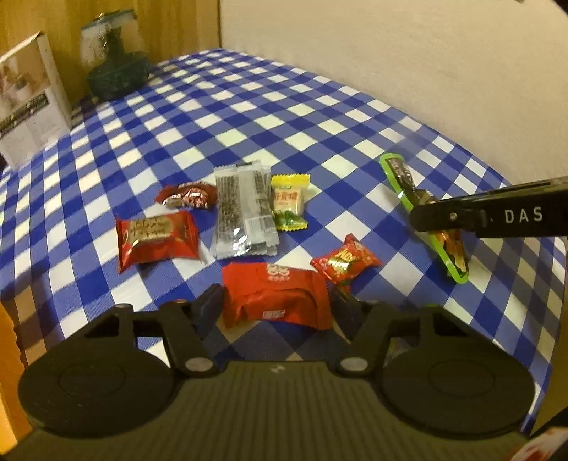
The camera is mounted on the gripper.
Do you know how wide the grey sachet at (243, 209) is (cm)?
Best guess: 3.9 cm.
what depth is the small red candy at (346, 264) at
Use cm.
Roughly 16.8 cm from the viewpoint.
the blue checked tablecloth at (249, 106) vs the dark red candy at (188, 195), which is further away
The blue checked tablecloth is the more distant one.
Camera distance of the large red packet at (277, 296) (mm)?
144 mm.
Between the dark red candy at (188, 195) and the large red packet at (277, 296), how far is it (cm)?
About 11.7 cm.
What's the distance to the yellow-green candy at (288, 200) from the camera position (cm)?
It's about 20.3 cm away.
